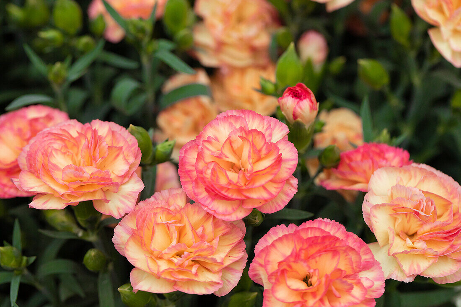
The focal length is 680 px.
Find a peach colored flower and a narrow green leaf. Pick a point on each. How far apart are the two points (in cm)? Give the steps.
Peach colored flower: at (316, 267), depth ≈ 24.1 cm
Narrow green leaf: at (183, 93), depth ≈ 36.1 cm
Difference in the image plane ≈ 9.1 cm
Depth difference = 36.1 - 24.1 = 12.0 cm
Total distance = √(difference in the image plane² + depth difference²) = √(9.1² + 12.0²) = 15.1 cm
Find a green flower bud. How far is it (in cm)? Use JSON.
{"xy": [288, 68], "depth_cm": 31.6}
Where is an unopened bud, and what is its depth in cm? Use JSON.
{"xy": [143, 142], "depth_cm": 27.9}
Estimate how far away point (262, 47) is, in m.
0.386
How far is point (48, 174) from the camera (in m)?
0.258
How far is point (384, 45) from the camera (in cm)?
40.6
